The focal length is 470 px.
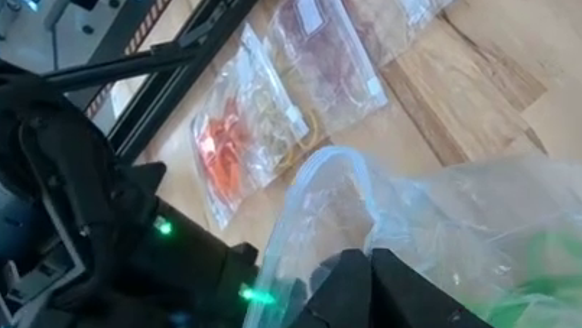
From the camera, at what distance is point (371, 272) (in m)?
0.089

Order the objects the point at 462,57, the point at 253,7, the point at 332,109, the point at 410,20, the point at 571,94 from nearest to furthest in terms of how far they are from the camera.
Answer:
the point at 571,94, the point at 462,57, the point at 410,20, the point at 332,109, the point at 253,7

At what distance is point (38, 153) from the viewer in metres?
0.194

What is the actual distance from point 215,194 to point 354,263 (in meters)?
0.433

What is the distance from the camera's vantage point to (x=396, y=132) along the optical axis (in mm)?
371

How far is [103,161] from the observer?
0.205 metres

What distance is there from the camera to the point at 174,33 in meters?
0.689

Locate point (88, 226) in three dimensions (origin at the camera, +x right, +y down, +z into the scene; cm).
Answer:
(-7.9, 2.5, 18.9)

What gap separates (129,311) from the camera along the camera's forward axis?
19.0cm

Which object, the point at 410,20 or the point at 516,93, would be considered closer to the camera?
the point at 516,93

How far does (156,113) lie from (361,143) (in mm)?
339

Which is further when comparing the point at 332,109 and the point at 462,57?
the point at 332,109

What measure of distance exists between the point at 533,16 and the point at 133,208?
0.932 ft

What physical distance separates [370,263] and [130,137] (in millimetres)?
620

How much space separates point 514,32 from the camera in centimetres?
32.0

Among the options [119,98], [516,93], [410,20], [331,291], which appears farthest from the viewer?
[119,98]

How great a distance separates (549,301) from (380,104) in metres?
0.203

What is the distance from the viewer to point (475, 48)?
0.339 metres

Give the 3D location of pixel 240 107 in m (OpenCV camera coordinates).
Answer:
(-0.052, -0.059, 0.508)

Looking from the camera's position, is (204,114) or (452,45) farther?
(204,114)

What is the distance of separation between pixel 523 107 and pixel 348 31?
0.177 m

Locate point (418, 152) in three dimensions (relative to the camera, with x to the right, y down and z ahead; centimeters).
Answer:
(9.7, -0.9, 35.2)

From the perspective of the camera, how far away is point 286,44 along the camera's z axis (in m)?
0.476
